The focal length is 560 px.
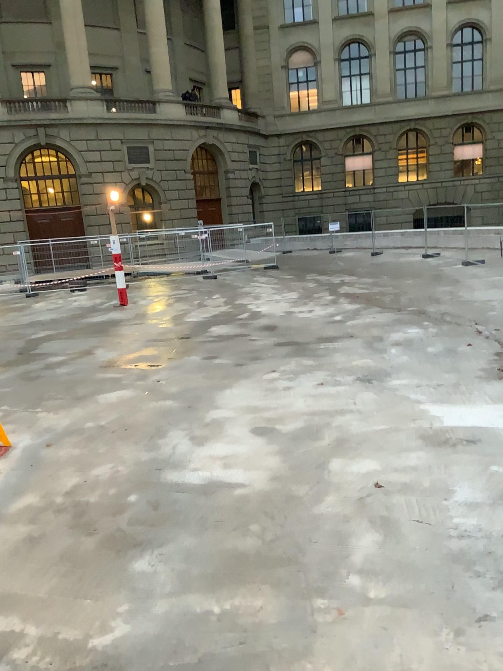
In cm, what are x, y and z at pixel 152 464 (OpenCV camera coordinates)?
(-87, 120, 491)

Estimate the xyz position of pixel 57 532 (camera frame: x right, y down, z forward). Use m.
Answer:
(-1.40, 1.48, 4.03)

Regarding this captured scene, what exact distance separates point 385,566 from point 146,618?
4.69 ft

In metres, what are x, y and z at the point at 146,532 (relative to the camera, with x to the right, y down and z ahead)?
(-0.73, 1.44, 3.94)

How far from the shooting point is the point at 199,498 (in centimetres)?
430

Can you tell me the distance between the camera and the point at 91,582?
3.47m

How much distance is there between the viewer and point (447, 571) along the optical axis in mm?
3266

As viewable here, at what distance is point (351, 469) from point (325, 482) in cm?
29

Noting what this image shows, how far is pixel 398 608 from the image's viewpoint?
9.91ft

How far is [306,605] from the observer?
3.12m

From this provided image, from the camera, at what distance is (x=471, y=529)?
362 centimetres

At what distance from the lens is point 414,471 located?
4.37m

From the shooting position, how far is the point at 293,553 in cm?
358

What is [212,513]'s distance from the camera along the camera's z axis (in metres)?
4.08
